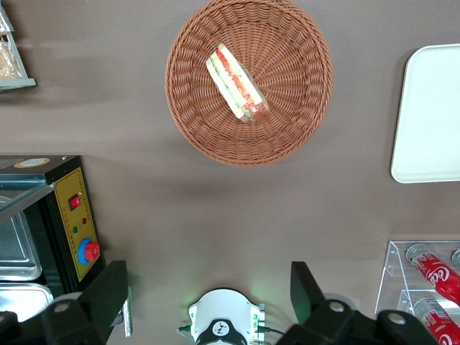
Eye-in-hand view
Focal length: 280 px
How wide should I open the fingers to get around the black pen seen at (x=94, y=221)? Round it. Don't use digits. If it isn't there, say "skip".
skip
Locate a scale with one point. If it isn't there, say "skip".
skip
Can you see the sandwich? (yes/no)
yes
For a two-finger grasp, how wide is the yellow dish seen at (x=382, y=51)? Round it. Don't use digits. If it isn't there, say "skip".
skip
